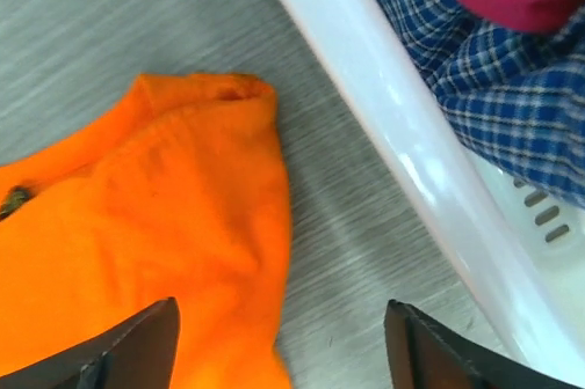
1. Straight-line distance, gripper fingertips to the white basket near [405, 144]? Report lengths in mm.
approx. 80mm
